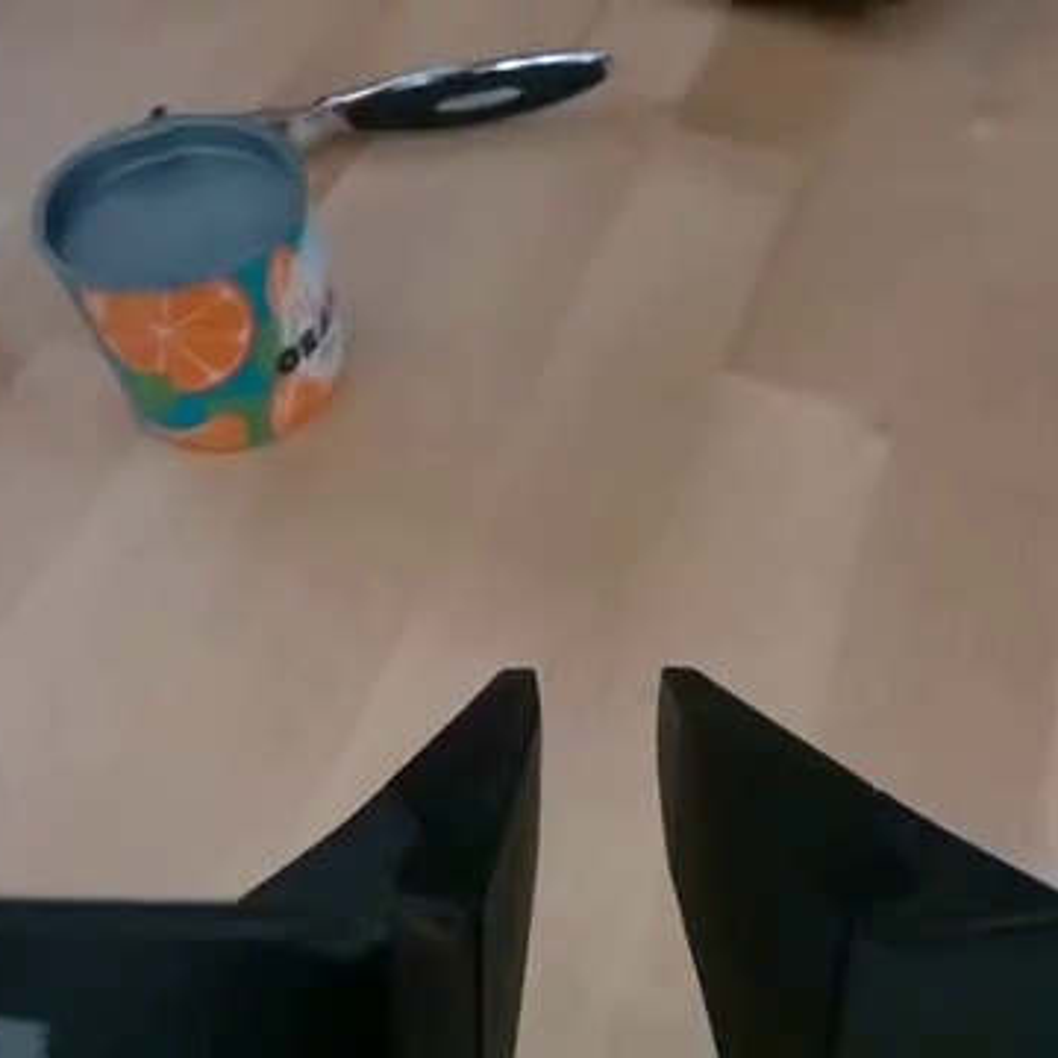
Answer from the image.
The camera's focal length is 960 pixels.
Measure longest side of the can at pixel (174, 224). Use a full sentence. Physically, the can at pixel (174, 224) is about 84 mm in length.
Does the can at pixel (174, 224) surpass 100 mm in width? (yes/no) No.
